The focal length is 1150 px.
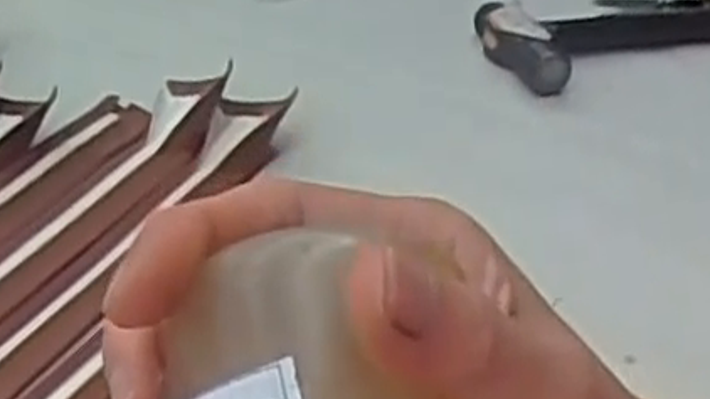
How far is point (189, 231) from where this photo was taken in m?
0.222

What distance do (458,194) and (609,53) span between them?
14.7 centimetres

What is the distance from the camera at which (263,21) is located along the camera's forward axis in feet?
2.330

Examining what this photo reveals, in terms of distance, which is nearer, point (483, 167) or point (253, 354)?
point (253, 354)

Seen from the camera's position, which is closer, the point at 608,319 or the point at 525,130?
the point at 608,319

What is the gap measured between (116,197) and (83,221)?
0.020m

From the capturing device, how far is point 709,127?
589 millimetres

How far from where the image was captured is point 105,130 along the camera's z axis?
1.755 feet

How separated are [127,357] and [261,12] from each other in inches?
19.33

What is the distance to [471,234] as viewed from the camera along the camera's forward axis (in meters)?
0.262

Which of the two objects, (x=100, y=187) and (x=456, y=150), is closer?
(x=100, y=187)

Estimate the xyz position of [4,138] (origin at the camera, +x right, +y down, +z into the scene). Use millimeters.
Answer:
(-155, -27, 509)

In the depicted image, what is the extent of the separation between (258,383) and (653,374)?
269 mm

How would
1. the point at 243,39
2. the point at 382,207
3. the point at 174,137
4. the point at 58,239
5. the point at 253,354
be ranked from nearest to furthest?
the point at 253,354
the point at 382,207
the point at 58,239
the point at 174,137
the point at 243,39

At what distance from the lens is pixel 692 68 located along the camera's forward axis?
0.641 m

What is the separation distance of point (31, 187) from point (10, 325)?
80mm

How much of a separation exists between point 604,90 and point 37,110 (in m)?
0.291

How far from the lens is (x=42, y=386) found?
0.399m

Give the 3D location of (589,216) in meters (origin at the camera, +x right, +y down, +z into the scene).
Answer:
(0.113, 0.008, 0.552)

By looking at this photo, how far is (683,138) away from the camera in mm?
577

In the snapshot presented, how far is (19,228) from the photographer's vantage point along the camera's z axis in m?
0.472

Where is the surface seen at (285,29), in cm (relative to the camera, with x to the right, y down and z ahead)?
(-4.4, -10.7, 72.0)

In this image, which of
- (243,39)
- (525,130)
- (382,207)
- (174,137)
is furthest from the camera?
(243,39)
